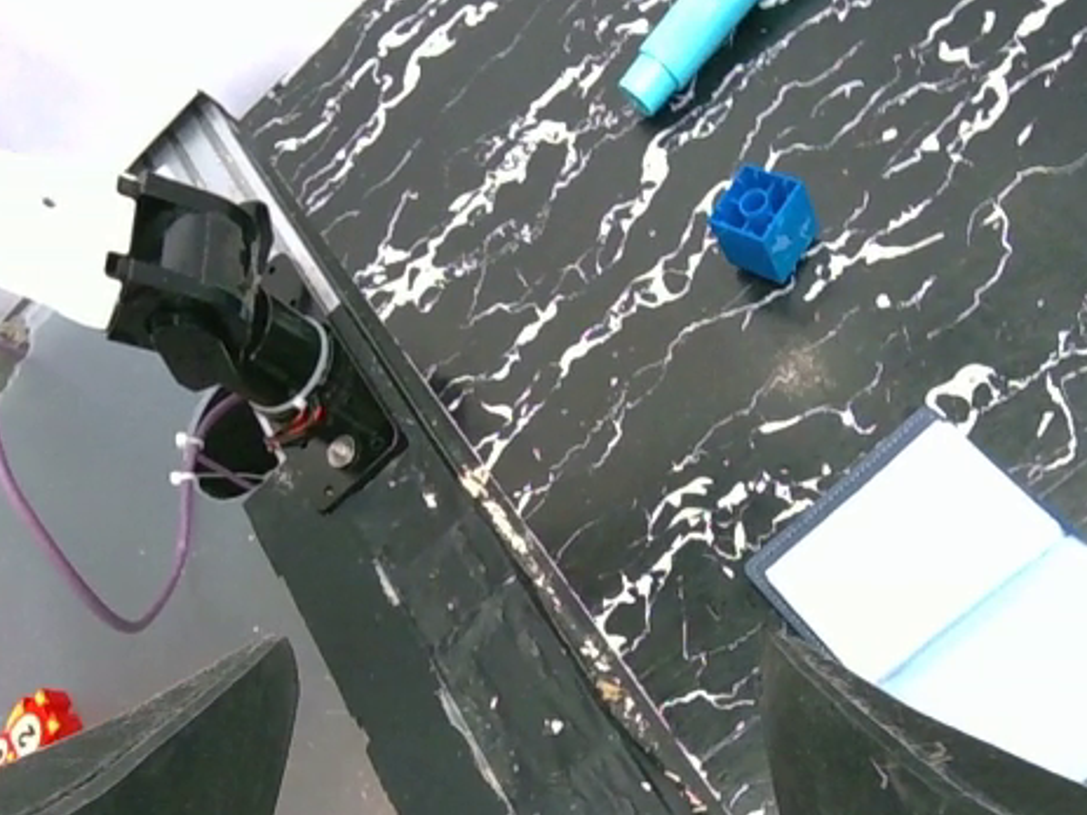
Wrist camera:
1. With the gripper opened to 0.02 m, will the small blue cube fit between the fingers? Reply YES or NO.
NO
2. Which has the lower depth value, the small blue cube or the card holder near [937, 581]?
The card holder
